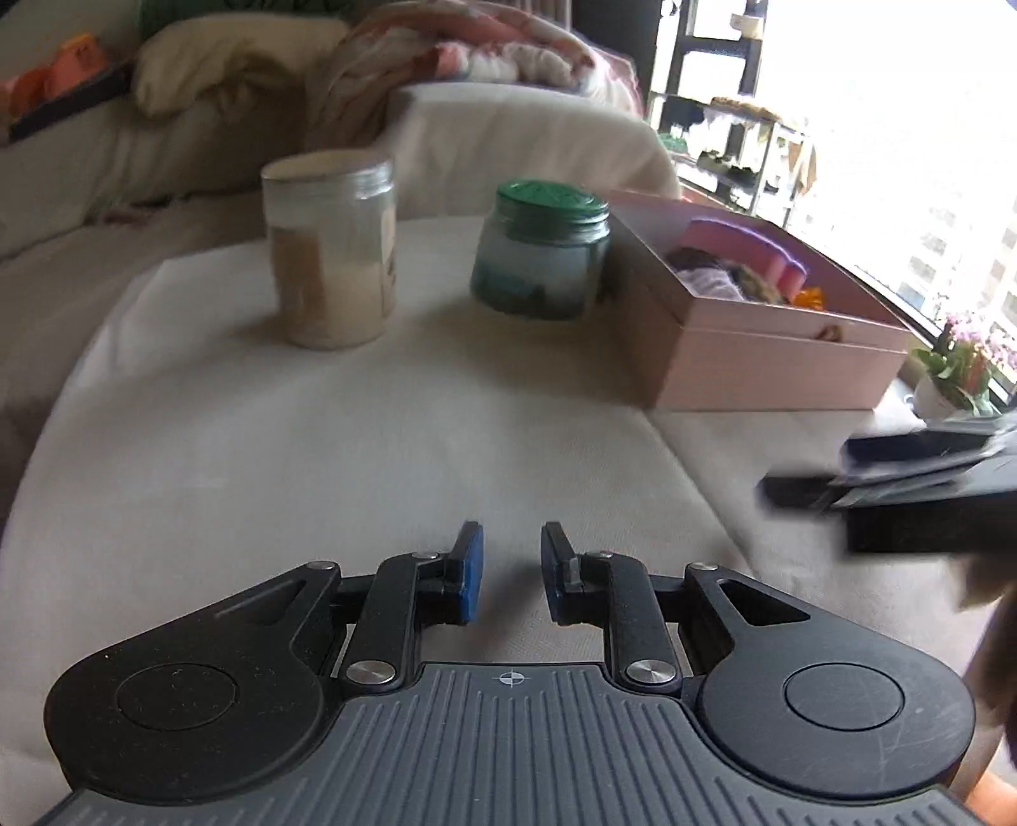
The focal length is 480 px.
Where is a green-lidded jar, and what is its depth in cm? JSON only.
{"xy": [541, 248], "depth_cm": 24.7}
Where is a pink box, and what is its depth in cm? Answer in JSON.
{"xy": [697, 351], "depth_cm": 22.1}
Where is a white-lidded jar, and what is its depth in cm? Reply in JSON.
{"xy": [330, 204], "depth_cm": 20.5}
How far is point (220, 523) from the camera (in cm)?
16.4
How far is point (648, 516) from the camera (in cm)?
19.3
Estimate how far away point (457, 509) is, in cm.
18.6
